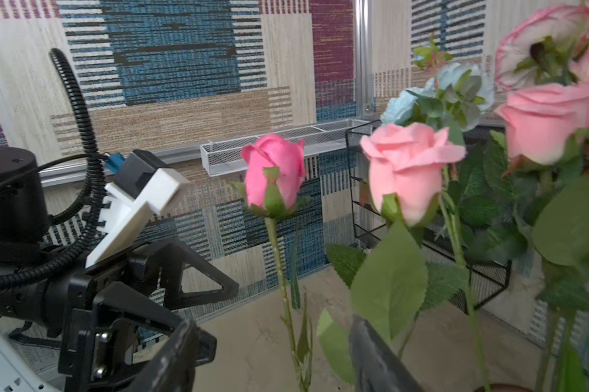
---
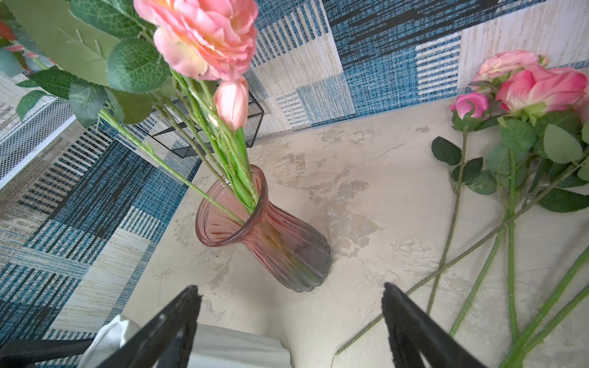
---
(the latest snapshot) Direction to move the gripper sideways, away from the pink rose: right.
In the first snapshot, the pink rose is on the right.
